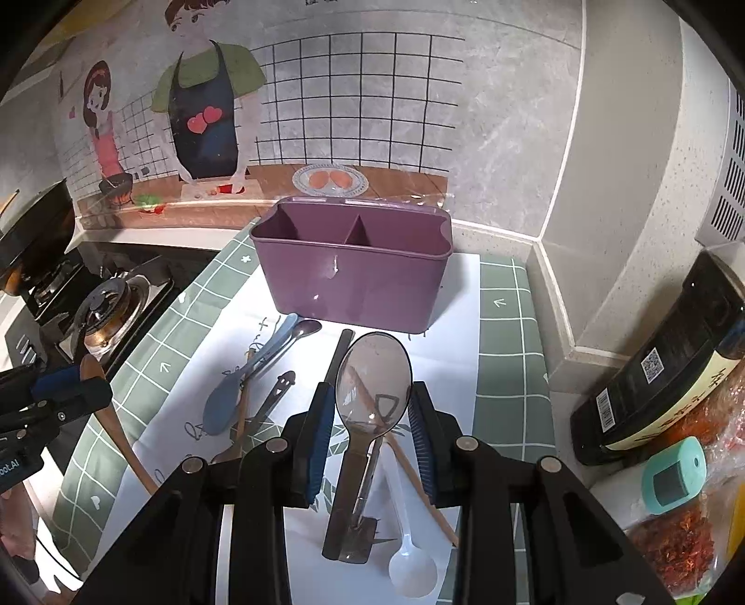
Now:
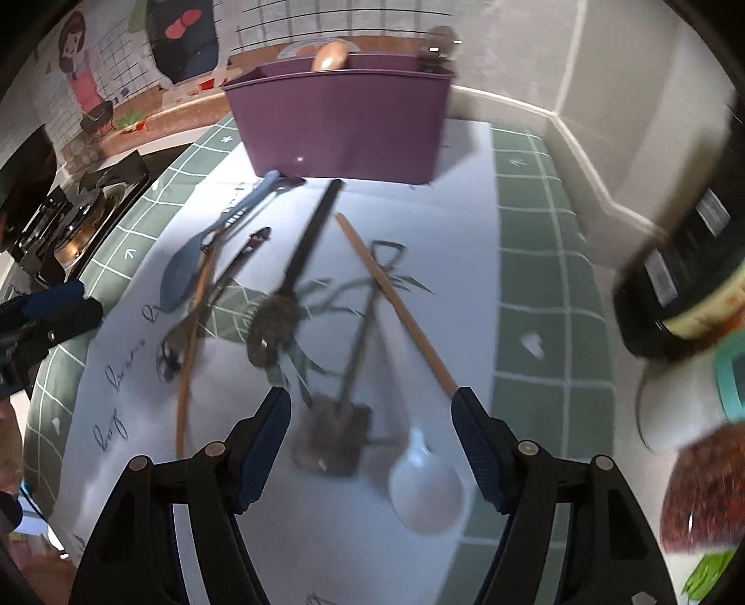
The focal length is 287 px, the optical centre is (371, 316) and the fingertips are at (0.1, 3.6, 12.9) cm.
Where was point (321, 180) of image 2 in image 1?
[333, 326]
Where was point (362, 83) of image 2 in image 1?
[373, 258]
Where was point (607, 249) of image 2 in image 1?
[569, 379]
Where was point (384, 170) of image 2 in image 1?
[387, 320]
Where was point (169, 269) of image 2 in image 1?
[211, 398]
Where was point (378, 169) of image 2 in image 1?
[382, 318]
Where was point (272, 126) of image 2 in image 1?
[294, 278]
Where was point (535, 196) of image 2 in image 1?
[511, 340]
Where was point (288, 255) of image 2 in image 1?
[311, 399]
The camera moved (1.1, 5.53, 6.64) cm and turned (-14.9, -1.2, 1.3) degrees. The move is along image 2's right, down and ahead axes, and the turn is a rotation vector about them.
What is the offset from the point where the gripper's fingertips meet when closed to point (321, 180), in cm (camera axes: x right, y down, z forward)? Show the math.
In image 1: (333, 326)
Lens distortion: too large to triangulate
Depth ~ 23.4 cm
Right of the camera ~ -4.5 cm
Down from the camera ~ -12.1 cm
Offset = (right, down, depth) - fingertips = (-4.5, -12.1, 23.4) - (0.1, 3.6, 12.9) = (-4.6, -15.7, 10.5) cm
Is that point where the fingertips would close? no
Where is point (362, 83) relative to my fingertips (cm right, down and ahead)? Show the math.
In image 1: (373, 258)
Lens distortion: too large to triangulate
Depth ~ 15.2 cm
Right of the camera ~ -0.6 cm
Down from the camera ~ -16.3 cm
Offset = (right, down, depth) - fingertips = (-0.6, -16.3, 15.2) - (0.1, 3.6, 12.9) = (-0.7, -19.9, 2.3) cm
Is that point where the fingertips would close? no
